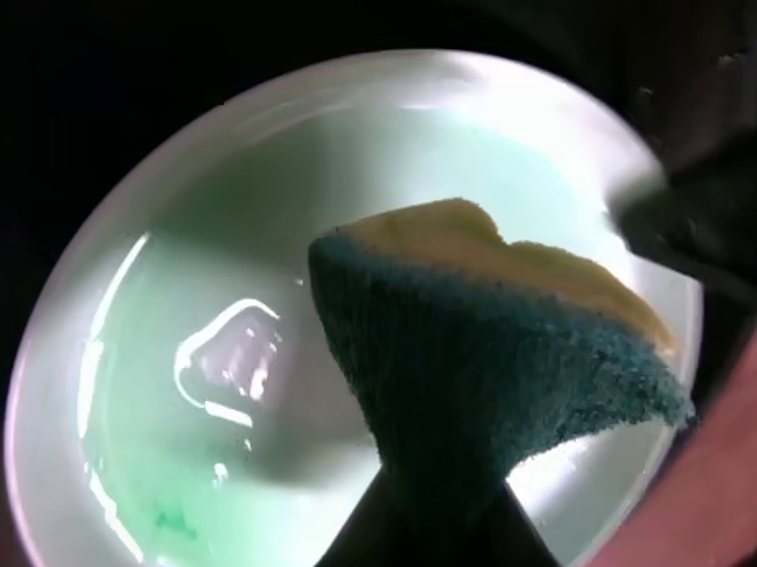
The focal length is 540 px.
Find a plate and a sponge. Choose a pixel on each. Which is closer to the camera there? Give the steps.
Plate: at (195, 462), depth: about 14.1 cm
Sponge: at (497, 344), depth: about 7.4 cm
Compare the depths: 7.4 < 14.1
Closer: sponge
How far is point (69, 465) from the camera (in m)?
0.126
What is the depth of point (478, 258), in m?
0.084
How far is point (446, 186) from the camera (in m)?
0.146
